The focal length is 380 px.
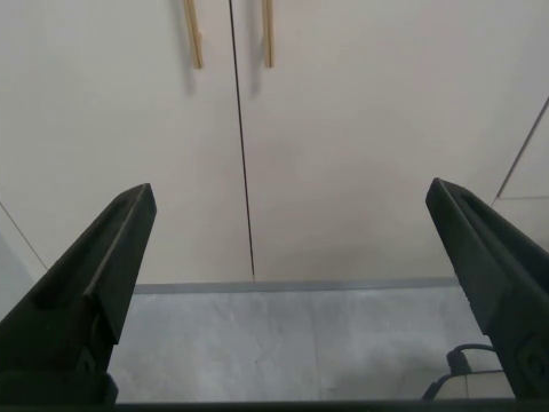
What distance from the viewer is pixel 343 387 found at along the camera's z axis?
2.124 ft

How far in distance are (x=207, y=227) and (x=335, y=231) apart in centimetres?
19.8

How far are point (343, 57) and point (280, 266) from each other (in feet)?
1.163

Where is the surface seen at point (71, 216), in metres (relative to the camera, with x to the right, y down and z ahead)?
(-0.298, 0.016, 0.534)

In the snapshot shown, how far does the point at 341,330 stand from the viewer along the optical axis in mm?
712

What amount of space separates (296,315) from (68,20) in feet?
1.945

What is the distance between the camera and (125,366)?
655 millimetres

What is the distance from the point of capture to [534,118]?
47.3cm

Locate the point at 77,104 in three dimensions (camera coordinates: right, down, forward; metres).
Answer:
(-0.227, -0.117, 0.421)

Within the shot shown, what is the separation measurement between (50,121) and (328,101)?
0.329 m

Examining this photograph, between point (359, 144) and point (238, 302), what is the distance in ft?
1.368

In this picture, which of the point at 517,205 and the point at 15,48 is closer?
the point at 15,48

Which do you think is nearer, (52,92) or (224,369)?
(52,92)

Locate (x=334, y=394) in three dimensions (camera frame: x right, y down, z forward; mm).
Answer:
(104, 331, 651)

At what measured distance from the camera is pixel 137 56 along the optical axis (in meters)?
0.388

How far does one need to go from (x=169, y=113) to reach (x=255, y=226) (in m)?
0.212

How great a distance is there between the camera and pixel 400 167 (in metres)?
0.510

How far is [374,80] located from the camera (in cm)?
42.2

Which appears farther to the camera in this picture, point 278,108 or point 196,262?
point 196,262

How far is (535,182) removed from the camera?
0.546 m

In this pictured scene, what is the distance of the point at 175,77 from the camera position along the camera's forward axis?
1.329ft
